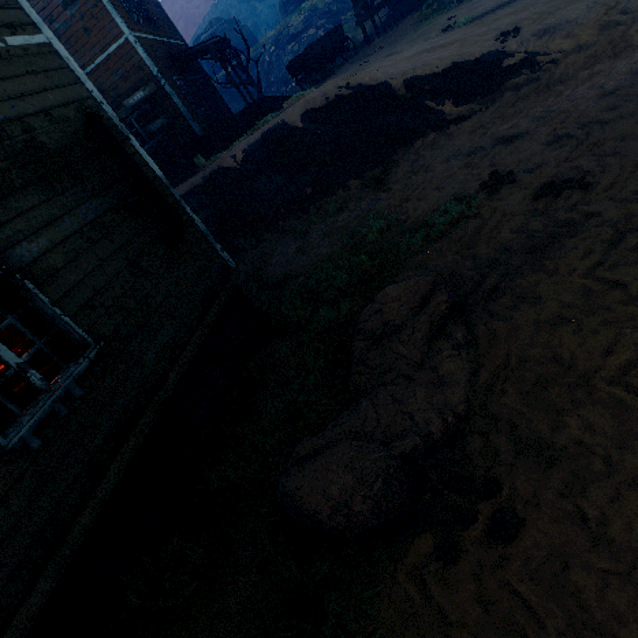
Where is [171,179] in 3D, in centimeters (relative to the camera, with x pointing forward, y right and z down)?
(1925, -627, -591)

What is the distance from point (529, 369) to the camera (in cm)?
363

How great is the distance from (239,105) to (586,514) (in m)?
42.7

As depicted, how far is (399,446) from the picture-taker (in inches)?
133

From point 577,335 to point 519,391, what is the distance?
0.70 metres

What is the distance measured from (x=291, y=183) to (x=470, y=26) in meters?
7.93

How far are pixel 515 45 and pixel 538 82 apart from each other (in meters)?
1.60

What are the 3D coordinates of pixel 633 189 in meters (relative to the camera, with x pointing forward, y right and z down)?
(4.77, 3.47, -1.42)

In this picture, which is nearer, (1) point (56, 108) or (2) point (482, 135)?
(1) point (56, 108)

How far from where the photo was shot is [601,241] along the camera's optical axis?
174 inches

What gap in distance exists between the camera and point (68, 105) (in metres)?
6.07

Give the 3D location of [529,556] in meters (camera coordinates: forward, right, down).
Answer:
(2.53, 1.27, 1.44)

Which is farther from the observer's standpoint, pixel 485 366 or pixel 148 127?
pixel 148 127

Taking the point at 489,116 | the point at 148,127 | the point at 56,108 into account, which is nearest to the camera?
the point at 56,108

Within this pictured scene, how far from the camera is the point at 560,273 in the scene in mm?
4377

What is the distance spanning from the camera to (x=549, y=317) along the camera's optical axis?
3.96m

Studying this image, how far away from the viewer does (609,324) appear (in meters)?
3.53

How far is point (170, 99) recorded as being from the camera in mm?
17690

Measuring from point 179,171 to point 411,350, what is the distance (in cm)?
1742

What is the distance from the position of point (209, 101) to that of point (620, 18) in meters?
18.0

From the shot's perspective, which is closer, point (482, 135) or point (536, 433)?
point (536, 433)

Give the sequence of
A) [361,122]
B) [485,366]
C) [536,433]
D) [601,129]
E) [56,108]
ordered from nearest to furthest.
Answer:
[536,433]
[485,366]
[56,108]
[601,129]
[361,122]

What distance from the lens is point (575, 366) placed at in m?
3.40
